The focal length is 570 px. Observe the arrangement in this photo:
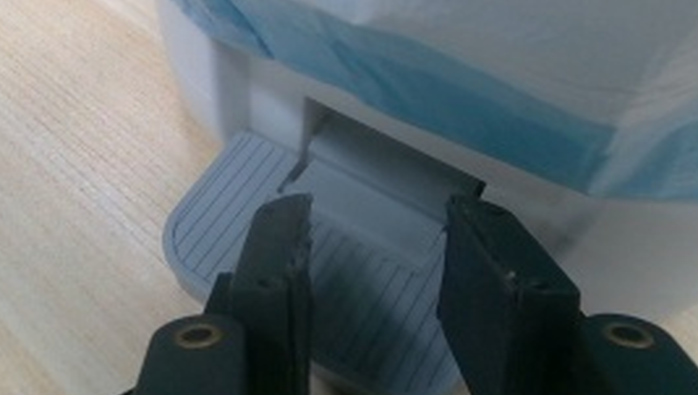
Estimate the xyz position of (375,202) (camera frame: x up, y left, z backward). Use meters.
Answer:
(-0.001, -0.005, -0.110)

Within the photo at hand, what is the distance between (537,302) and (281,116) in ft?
0.196

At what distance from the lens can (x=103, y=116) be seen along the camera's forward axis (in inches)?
5.92

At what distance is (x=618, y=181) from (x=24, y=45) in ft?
0.535

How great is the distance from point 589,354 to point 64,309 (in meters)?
0.101

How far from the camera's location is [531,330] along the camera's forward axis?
70mm

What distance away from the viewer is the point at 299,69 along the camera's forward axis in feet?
0.283

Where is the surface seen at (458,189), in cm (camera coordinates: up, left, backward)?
(0.1, -2.1, -11.0)

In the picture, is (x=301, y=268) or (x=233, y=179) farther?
(x=233, y=179)

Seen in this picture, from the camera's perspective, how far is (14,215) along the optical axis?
128mm

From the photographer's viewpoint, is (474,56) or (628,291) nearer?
(474,56)

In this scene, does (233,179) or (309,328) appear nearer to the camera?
(309,328)

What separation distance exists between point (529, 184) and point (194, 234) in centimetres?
5.7

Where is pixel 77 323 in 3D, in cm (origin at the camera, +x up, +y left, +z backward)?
(-2.6, 5.6, -11.5)

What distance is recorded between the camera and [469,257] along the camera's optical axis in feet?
0.273

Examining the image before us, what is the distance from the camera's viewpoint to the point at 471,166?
0.301 feet

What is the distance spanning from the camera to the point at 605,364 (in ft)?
0.205

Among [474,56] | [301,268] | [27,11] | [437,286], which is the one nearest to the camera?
[474,56]

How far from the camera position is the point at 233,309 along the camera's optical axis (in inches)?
2.69

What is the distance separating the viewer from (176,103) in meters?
0.157

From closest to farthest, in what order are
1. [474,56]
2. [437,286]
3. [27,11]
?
1. [474,56]
2. [437,286]
3. [27,11]

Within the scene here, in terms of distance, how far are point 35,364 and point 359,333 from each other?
0.215ft
